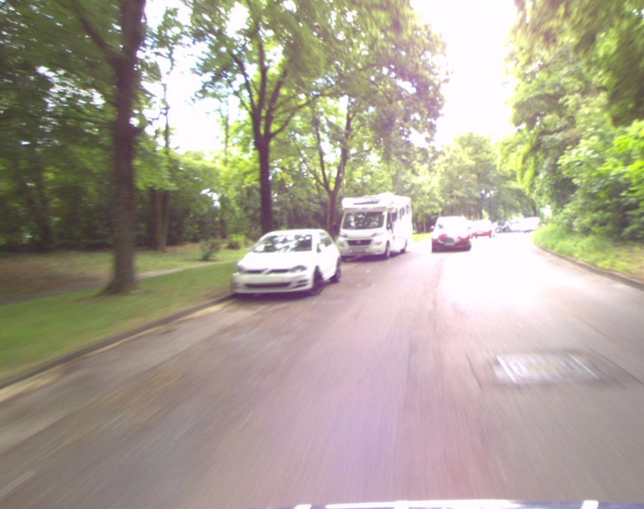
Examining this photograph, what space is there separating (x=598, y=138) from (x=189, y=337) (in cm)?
1535

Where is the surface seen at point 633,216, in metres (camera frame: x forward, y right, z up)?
(14.88, 9.05, 1.09)

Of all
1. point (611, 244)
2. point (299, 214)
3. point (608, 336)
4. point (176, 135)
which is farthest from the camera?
point (299, 214)

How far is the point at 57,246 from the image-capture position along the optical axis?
87.6 feet

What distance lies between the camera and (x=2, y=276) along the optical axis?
67.2 feet

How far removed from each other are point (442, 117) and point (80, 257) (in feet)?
55.1

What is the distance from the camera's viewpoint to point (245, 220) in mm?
39681

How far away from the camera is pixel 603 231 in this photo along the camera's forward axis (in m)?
16.5

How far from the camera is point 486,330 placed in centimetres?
829

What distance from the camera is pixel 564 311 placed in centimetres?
935

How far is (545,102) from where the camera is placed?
87.6 feet

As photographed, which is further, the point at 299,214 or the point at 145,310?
the point at 299,214

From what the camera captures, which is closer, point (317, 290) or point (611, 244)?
point (317, 290)

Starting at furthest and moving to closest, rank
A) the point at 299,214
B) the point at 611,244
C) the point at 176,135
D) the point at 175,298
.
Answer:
the point at 299,214 > the point at 176,135 > the point at 611,244 > the point at 175,298

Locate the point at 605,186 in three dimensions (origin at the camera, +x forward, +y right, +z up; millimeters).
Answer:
(15444, 8508, 1996)

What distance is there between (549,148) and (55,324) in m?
25.8

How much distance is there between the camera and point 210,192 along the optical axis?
121ft

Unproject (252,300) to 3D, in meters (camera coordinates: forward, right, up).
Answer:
(12.09, -1.32, -0.93)

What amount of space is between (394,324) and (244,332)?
7.93 ft

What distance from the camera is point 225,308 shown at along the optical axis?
39.7 feet

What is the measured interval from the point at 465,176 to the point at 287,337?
55.1 metres

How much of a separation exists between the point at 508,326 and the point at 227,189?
84.4 feet

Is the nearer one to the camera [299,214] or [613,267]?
[613,267]
